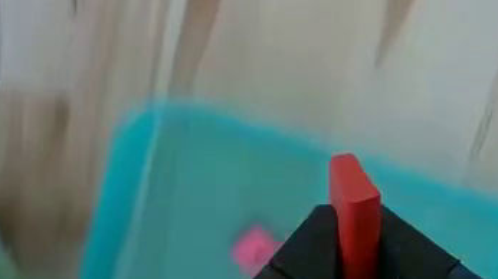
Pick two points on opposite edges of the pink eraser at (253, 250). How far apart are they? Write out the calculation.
Physical size ≈ 2.7 cm
Endpoints: (239, 265), (269, 235)
Size in pixels = sqrt((269 - 239)^2 + (265 - 235)^2) = 42 px
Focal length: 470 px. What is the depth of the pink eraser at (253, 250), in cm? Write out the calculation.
Depth = focal length * physical size / size in pixels = 470 * 2.7 / 42 = 30.2 cm
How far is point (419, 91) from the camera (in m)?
0.276
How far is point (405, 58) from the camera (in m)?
0.269
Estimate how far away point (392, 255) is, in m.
0.079
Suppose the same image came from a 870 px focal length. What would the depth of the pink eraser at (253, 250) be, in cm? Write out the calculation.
Depth = focal length * physical size / size in pixels = 870 * 2.7 / 42 = 55.9 cm
